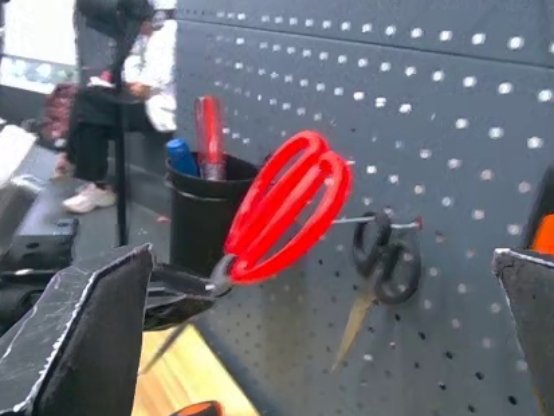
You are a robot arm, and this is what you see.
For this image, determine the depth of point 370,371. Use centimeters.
39.4 centimeters

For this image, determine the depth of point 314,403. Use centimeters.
47.5 centimeters

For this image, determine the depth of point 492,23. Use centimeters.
26.9 centimeters

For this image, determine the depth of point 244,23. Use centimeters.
50.5 centimeters

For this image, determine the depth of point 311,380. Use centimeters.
47.5 centimeters

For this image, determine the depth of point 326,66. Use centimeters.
39.5 centimeters

